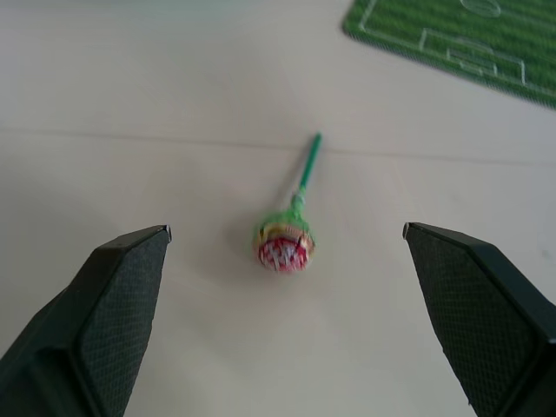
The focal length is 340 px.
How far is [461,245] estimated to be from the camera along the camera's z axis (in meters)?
0.074

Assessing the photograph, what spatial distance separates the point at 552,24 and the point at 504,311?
428 millimetres

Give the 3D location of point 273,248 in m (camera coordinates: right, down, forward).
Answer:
(0.000, 0.018, 0.152)

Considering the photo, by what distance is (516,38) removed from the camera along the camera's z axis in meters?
0.323

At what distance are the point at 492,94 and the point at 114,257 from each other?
307 millimetres

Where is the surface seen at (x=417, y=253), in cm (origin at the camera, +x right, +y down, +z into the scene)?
(4.1, 1.3, 9.7)

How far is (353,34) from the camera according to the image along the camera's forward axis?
11.67 inches

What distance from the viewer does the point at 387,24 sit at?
0.312 m

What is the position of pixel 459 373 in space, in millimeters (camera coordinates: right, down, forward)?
(40, 36, 73)

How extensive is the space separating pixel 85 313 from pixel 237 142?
0.161 m

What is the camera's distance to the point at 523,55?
1.012ft

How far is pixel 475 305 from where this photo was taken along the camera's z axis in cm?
6.8

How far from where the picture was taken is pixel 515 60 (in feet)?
0.992

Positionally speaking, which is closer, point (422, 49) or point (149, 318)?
point (149, 318)

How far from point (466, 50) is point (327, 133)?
0.185 metres

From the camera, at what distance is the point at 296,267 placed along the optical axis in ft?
0.506

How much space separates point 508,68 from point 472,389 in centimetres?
32.1

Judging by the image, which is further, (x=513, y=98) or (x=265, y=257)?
(x=513, y=98)

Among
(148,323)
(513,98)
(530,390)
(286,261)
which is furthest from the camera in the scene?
(513,98)

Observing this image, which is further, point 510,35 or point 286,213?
point 510,35

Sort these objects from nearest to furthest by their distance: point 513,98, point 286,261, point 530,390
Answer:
point 530,390
point 286,261
point 513,98

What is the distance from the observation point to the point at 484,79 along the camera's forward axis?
0.920 ft

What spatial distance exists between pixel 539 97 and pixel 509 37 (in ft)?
0.289
